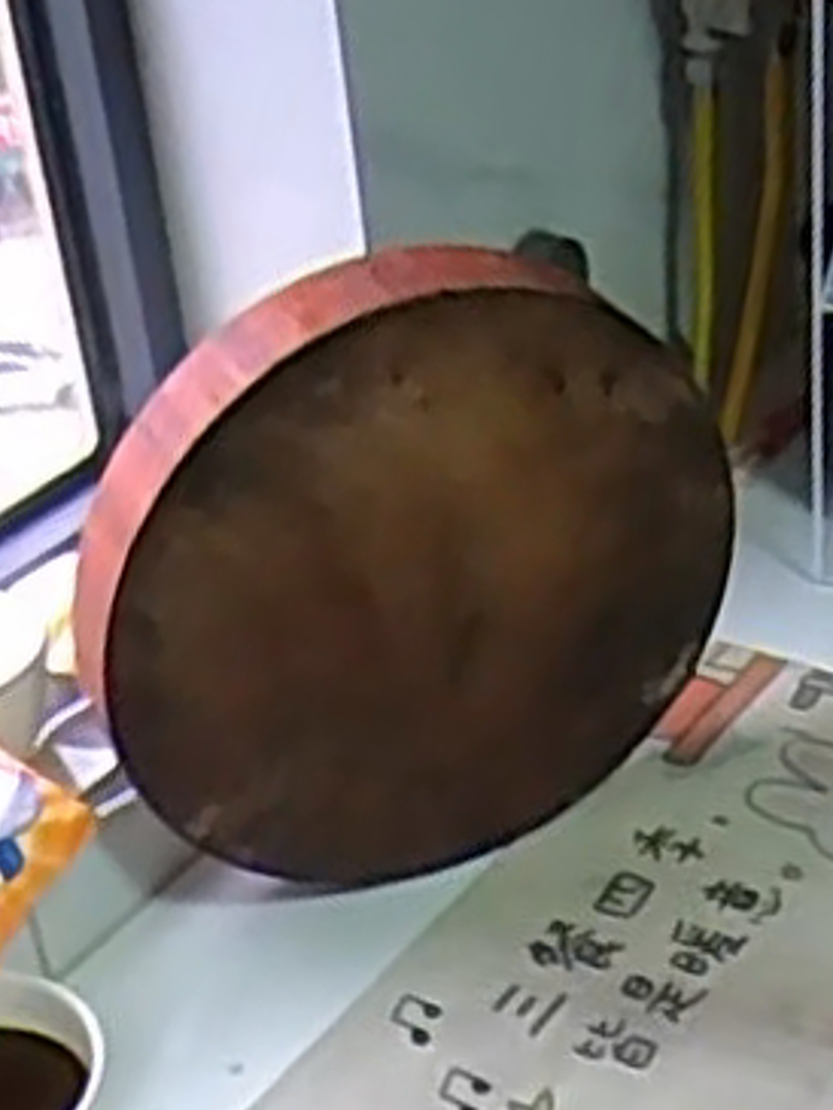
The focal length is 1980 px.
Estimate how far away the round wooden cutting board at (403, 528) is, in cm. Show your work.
Opposite edges: (79, 565), (731, 565)
Actual size ~ 31.2 cm
Apparent size = 731 - 79 = 652 px
Depth = focal length * actual size / apparent size = 1980 * 31.2 / 652 = 94.7 cm
